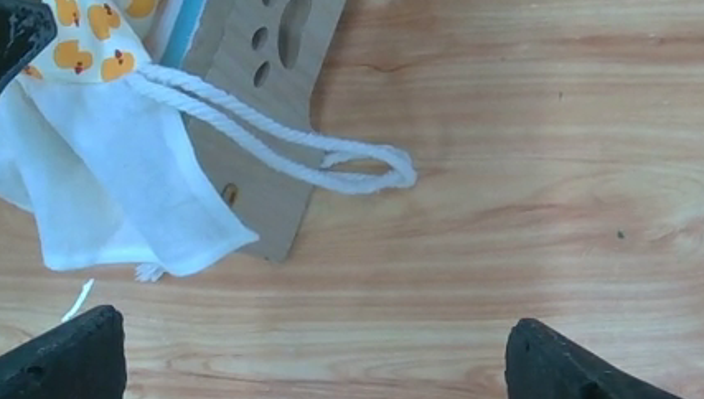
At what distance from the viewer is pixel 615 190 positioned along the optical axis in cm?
37.3

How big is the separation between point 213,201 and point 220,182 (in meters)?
0.033

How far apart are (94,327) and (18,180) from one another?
22.9cm

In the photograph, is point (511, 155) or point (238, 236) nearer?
point (238, 236)

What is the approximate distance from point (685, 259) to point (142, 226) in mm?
265

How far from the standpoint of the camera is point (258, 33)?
0.312 m

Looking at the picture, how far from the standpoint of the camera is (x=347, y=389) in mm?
389

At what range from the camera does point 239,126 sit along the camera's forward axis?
28.7cm

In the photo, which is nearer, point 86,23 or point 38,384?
point 38,384

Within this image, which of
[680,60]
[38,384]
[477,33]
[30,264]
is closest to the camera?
[38,384]

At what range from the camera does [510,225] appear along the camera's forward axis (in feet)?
1.258

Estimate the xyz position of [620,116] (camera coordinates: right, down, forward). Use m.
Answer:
(0.142, -0.044, 0.379)

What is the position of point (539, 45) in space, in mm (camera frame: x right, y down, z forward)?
(104, -85, 397)

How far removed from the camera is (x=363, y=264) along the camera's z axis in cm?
39.9

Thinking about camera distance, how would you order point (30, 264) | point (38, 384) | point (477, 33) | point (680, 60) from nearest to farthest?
point (38, 384) < point (680, 60) < point (477, 33) < point (30, 264)

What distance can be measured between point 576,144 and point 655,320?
10.0cm

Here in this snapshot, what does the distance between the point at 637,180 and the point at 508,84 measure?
8.6 centimetres

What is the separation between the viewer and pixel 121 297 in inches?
17.03

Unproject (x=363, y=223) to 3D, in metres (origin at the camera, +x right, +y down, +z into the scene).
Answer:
(0.006, 0.014, 0.403)

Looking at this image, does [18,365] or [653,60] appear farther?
[653,60]

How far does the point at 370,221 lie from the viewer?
0.402 metres

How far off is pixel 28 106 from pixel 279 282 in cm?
17.0

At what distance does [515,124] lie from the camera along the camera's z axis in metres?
0.392
